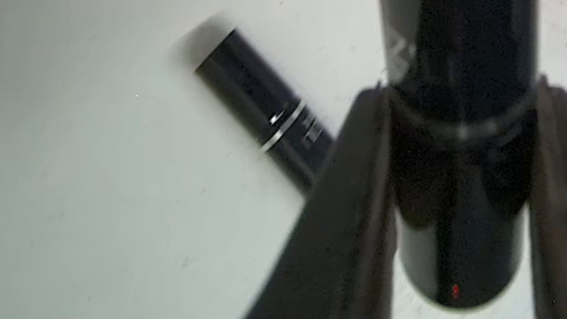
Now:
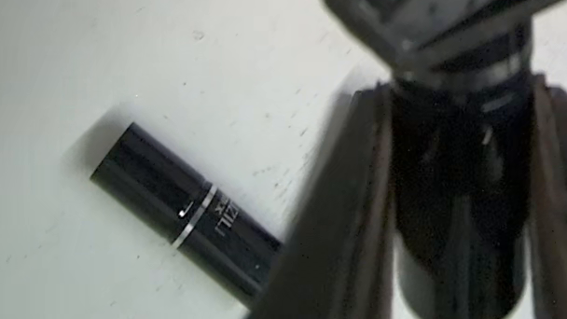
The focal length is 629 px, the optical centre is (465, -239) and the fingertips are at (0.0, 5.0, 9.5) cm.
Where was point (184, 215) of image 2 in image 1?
[274, 123]
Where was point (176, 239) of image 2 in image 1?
[265, 144]
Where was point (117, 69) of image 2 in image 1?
out of view
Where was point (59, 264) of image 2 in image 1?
[160, 144]
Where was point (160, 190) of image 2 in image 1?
[256, 95]
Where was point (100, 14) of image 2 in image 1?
out of view
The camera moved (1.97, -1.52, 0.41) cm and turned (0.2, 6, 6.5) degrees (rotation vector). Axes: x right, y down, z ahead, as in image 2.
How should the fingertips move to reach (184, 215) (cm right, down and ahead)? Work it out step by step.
Match in image 1: (274, 123)
Lens distortion: small
Without the rotation = (274, 123) rotated by (-0.2, -6, -6.5) degrees = (244, 163)
Shift in x = 244 - 184 = 60 px
Pixels from centre = 244 - 465 = -221 px
Depth = (focal length * move right - pixels from centre * move ahead) / shift = (629 * 1.97 - (-221) * 0.41) / 60 = (1239.13 - (-90.61)) / 60 = 1329.74 / 60 = 22.2 cm
Right of the camera: about -10.0 cm
Down from the camera: about 15.1 cm
From the fingertips = (right, down, depth) - fingertips = (-10.0, 15.1, 22.2) - (0.0, 5.0, 9.5) = (-10.0, 10.1, 12.7) cm
Between the fingers? no
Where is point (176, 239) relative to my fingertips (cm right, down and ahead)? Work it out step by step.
Match in image 1: (265, 144)
Lens distortion: small
Without the rotation = (265, 144) rotated by (-0.2, -6, -6.5) degrees = (237, 186)
Shift in x = 237 - 176 = 61 px
Pixels from centre = 237 - 465 = -228 px
Depth = (focal length * move right - pixels from centre * move ahead) / shift = (629 * 1.97 - (-228) * 0.41) / 61 = (1239.13 - (-93.48)) / 61 = 1332.61 / 61 = 21.8 cm
Right of the camera: about -10.0 cm
Down from the camera: about 15.6 cm
From the fingertips = (right, down, depth) - fingertips = (-10.0, 15.6, 21.8) - (0.0, 5.0, 9.5) = (-10.0, 10.6, 12.3) cm
Between the fingers? no
